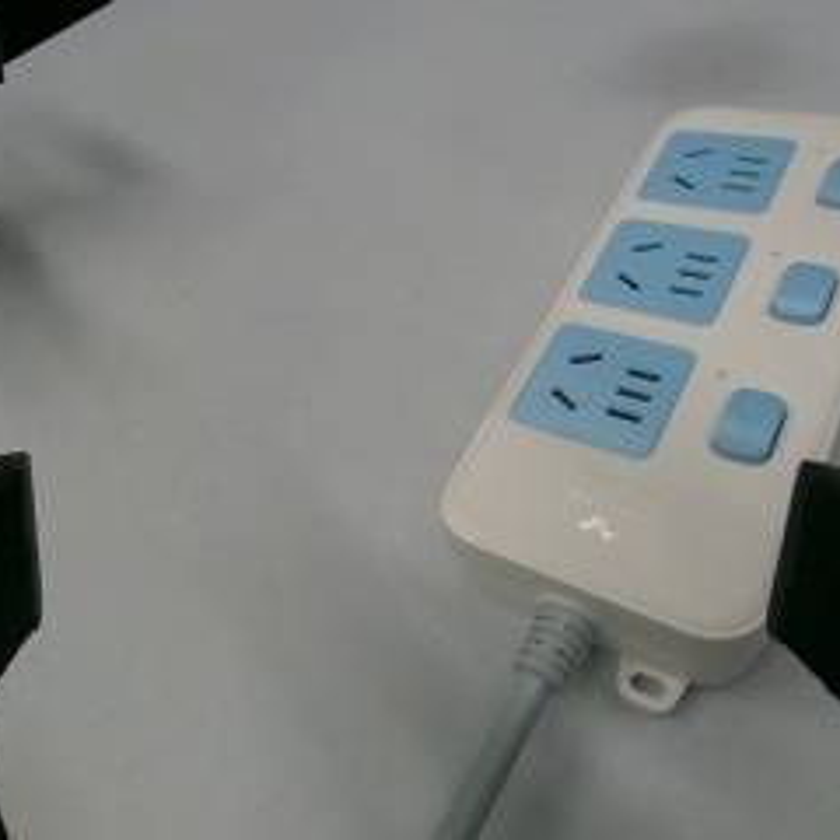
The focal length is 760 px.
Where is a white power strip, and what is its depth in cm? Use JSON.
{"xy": [677, 390], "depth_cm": 17.3}
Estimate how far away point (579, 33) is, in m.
0.326
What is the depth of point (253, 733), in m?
0.187
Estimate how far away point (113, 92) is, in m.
0.439
